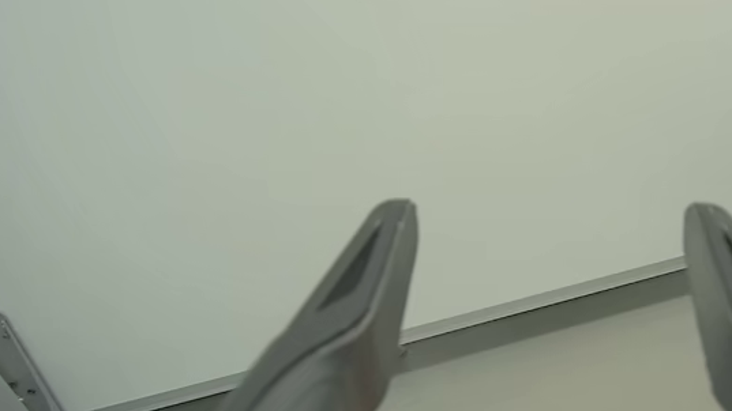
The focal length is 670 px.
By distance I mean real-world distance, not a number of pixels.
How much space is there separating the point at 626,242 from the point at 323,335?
2.540 feet

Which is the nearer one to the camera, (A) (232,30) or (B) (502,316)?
(A) (232,30)

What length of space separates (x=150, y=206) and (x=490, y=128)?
1.161ft

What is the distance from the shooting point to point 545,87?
698mm

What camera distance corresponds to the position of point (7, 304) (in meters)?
0.78

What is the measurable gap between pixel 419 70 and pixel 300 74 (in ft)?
0.38

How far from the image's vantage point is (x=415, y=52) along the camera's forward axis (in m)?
0.68

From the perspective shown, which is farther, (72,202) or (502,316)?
(502,316)

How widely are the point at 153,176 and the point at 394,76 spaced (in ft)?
0.84

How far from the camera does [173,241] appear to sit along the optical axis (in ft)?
2.49

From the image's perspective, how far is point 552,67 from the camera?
0.69 meters

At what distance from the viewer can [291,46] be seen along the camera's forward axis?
676mm

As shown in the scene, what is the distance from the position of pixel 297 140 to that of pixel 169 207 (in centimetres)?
14.6

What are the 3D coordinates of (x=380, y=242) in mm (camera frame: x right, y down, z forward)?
(2, 5, 99)

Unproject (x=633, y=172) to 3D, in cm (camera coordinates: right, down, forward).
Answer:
(31.1, -3.9, 74.5)

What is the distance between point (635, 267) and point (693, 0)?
1.098 feet

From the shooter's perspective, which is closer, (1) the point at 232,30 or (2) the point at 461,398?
(1) the point at 232,30

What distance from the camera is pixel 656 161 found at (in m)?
0.74

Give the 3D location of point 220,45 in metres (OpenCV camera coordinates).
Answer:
(-0.132, -0.151, 0.674)

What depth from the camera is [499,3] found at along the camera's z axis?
66.1cm

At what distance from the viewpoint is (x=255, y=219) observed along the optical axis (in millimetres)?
753
